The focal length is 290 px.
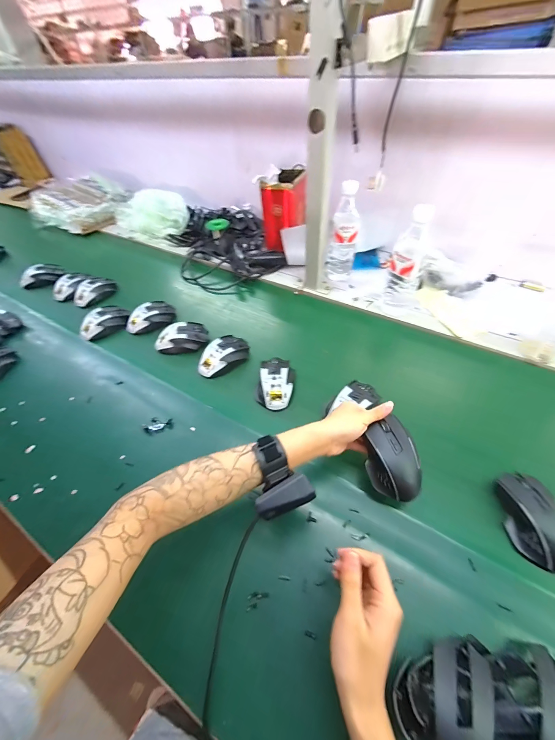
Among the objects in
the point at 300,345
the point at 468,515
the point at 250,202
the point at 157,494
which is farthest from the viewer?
the point at 250,202

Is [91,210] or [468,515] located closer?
[468,515]

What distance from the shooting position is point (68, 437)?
1.677ft

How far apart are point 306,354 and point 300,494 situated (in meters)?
0.59

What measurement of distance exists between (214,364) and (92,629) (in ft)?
1.36

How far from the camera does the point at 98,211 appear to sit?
97.9 cm

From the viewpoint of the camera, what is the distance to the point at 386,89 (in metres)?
0.61

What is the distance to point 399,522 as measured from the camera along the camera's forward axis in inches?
15.72

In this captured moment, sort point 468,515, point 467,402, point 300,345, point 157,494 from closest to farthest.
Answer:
point 157,494 → point 468,515 → point 467,402 → point 300,345

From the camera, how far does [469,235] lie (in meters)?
0.77

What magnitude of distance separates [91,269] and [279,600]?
1.20m

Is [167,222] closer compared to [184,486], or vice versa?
[184,486]

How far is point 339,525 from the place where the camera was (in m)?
0.40

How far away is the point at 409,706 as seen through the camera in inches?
10.50

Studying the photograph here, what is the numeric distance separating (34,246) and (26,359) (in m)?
0.67

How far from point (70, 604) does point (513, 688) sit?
1.363 feet

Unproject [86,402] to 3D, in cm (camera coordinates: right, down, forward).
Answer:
(-37.0, 6.2, 55.5)

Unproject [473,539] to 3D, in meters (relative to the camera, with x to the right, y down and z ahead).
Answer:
(0.420, 0.362, 0.611)

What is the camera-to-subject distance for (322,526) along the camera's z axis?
397 millimetres

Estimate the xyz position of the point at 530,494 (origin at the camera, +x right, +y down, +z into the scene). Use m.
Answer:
(0.343, 0.169, 0.388)

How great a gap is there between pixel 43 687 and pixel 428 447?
2.605ft

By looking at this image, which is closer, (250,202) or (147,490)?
(147,490)

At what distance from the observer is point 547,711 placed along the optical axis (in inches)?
10.09
